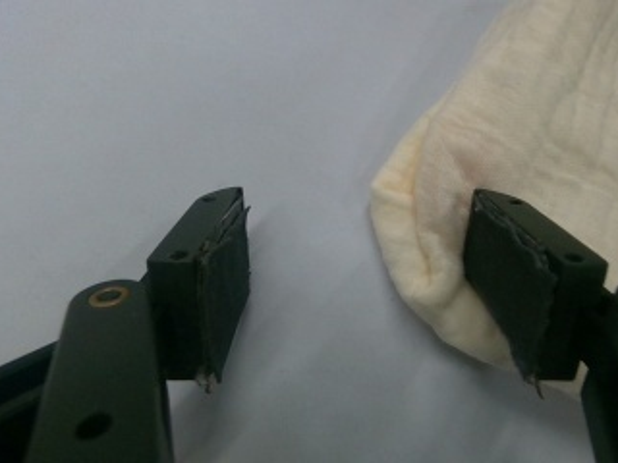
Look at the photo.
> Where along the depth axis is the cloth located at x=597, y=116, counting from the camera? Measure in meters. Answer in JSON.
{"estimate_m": 0.128}
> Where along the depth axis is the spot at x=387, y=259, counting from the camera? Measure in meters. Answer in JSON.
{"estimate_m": 0.103}
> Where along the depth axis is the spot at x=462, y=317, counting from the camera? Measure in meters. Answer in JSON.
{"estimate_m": 0.091}
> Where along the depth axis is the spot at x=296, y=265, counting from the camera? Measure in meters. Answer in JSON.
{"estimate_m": 0.112}
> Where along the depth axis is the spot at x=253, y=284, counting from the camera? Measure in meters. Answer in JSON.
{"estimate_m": 0.110}
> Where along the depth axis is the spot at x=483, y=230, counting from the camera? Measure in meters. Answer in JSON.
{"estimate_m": 0.088}
